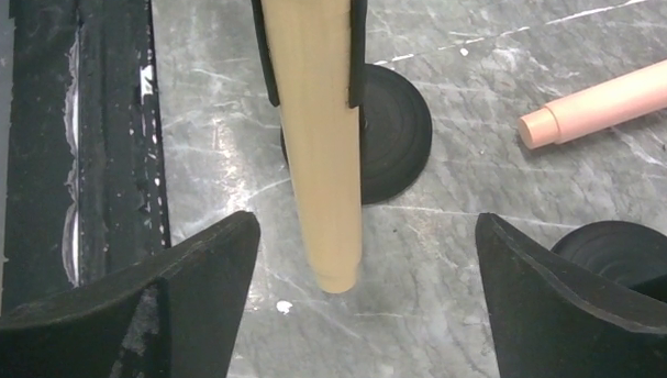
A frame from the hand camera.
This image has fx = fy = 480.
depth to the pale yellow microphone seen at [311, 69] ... 17.4 cm.
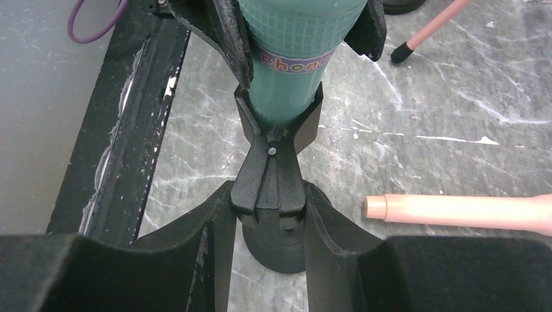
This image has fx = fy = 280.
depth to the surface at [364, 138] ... 36.3 cm.
